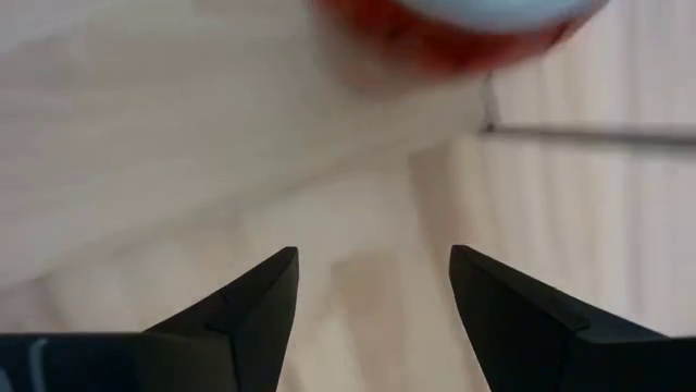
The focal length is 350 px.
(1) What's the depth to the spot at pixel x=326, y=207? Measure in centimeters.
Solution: About 22.8 centimeters from the camera.
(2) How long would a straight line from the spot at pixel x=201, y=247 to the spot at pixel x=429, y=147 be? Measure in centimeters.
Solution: It's about 16.1 centimeters.
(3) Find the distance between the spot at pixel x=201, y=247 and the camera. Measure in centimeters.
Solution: I'd estimate 23.1 centimeters.
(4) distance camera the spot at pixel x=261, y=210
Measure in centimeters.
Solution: It's roughly 22.7 centimeters from the lens.
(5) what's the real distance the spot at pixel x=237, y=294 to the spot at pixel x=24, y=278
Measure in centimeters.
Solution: It comes to 18.6 centimeters.
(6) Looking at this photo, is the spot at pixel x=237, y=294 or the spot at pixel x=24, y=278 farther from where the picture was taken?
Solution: My answer is the spot at pixel x=24, y=278.
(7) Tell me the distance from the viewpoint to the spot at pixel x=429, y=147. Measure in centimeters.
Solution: Estimated at 22.3 centimeters.
